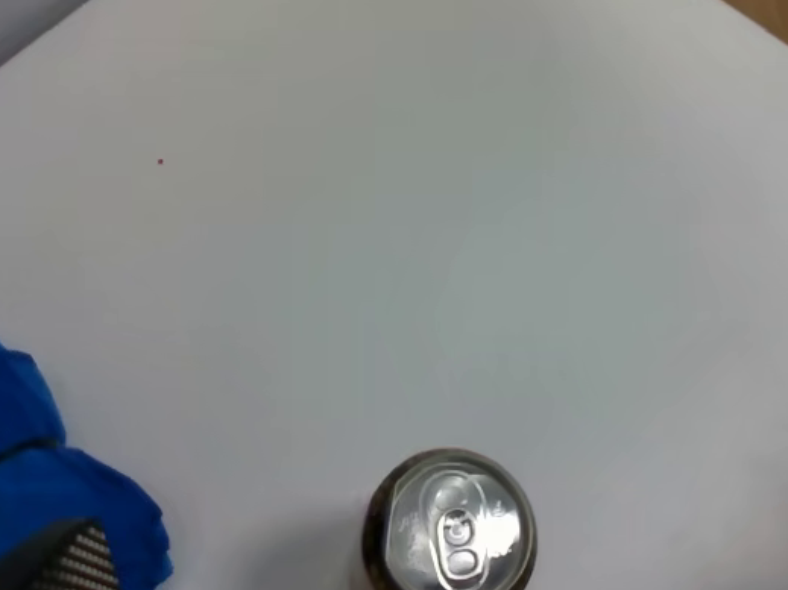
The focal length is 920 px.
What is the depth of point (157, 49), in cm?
53.2
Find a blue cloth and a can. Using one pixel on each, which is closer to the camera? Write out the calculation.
Blue cloth: pixel (38, 486), depth ≈ 38.4 cm
Can: pixel (447, 558), depth ≈ 32.7 cm
Compare the depths: 32.7 < 38.4
Answer: can
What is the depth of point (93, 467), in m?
0.403
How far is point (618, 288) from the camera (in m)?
0.523
